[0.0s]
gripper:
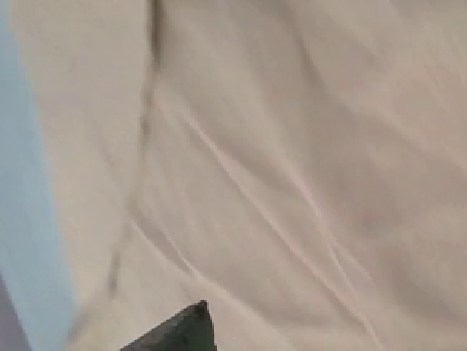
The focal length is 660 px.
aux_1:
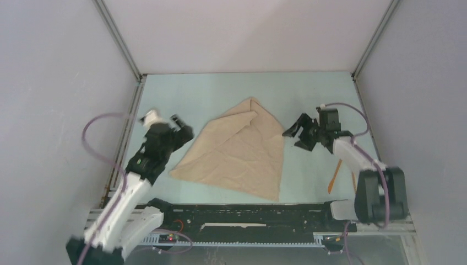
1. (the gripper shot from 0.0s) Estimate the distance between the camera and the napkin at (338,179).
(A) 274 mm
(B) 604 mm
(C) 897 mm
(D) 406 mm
A
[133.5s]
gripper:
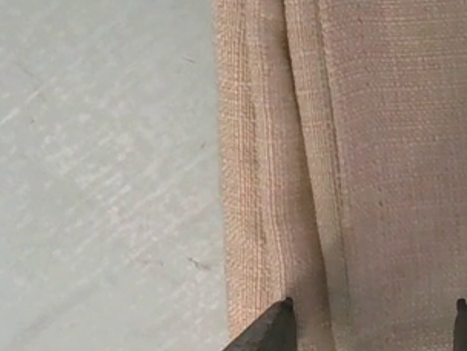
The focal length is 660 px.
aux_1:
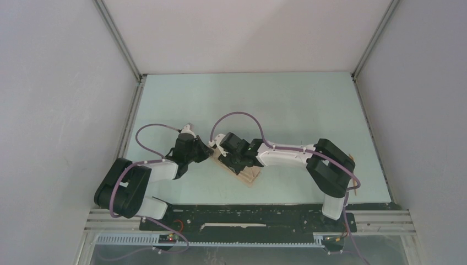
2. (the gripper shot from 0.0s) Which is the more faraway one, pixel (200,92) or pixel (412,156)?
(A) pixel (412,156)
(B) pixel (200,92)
B
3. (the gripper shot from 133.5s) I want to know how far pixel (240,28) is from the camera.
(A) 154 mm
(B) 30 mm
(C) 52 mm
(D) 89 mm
A
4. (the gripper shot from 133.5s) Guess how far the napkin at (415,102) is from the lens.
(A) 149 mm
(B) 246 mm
A
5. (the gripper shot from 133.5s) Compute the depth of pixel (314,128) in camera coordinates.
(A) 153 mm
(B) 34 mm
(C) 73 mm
A
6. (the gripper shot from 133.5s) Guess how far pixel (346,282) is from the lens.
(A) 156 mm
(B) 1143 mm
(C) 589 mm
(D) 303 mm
A
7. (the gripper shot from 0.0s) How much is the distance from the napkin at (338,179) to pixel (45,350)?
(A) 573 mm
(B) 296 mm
A
